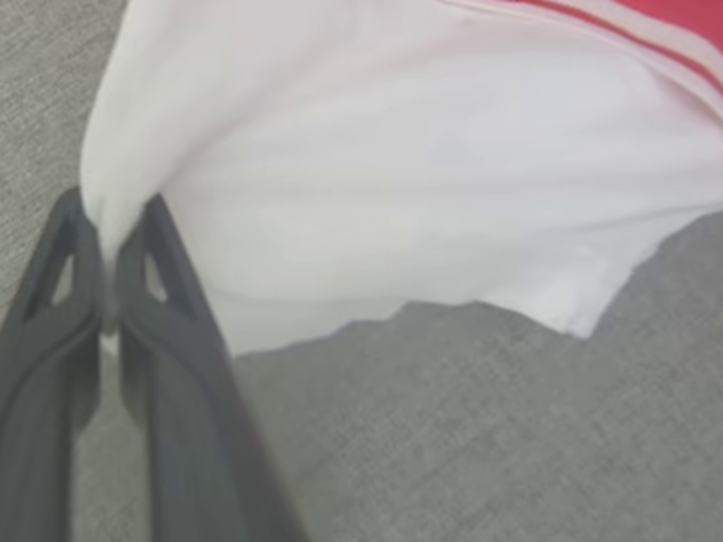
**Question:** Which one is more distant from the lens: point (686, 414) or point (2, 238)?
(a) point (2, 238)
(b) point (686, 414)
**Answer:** b

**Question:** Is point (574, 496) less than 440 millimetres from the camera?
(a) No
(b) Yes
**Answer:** b

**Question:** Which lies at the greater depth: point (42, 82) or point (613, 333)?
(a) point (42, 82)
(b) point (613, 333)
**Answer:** b

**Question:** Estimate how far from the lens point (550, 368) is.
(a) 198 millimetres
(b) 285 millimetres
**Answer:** a

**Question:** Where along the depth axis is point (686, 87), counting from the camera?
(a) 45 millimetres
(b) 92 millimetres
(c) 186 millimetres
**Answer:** c

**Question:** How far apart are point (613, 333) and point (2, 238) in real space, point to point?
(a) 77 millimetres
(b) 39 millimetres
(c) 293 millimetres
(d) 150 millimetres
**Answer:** d

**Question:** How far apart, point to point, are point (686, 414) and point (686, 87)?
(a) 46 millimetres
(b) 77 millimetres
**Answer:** b

